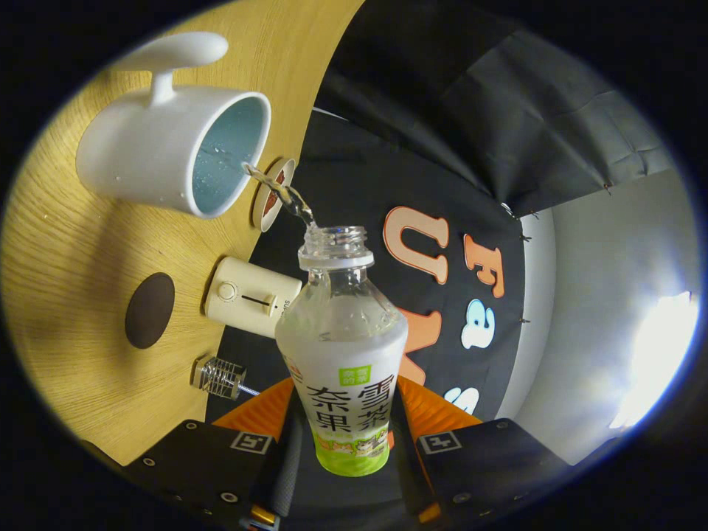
Prompt: If you stretched a string from the white cup at pixel x=166, y=151 straight to pixel x=332, y=397, how long would it be? Tell me briefly.
Response: Somewhere around 11.9 cm.

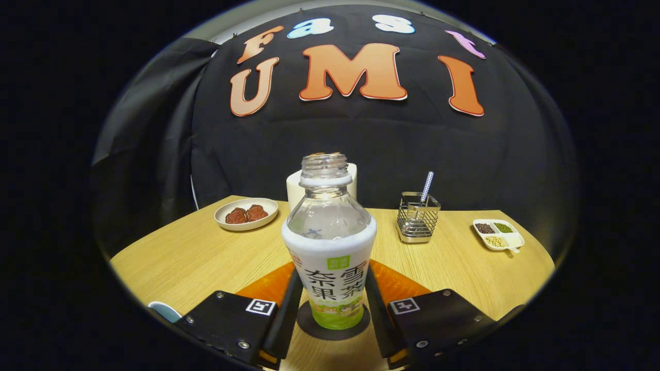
Prompt: If you stretched a string from the bottle at pixel x=330, y=247 straight to the white cup at pixel x=294, y=188, how long would it be? Tell me briefly.
Response: Somewhere around 20.7 cm.

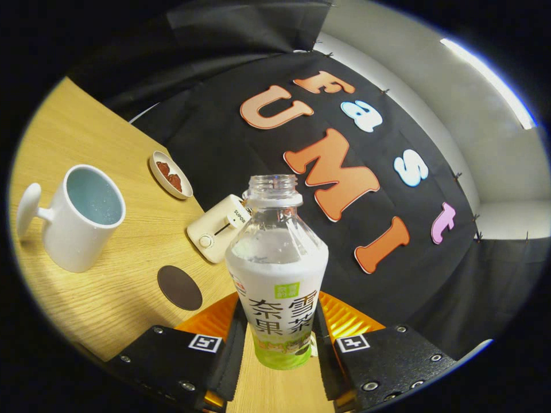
Prompt: If you stretched a string from the small cream toaster at pixel x=216, y=228 straight to the dark round coaster at pixel x=179, y=287, how long would it be? Tell me briefly.
Response: Somewhere around 18.1 cm.

